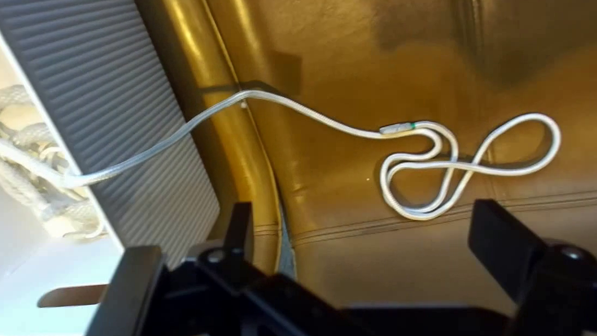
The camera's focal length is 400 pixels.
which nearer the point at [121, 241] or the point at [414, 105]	point at [121, 241]
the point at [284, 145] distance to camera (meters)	0.418
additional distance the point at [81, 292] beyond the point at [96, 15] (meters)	0.085
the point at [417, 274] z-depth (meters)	0.375
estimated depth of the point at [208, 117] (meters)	0.405
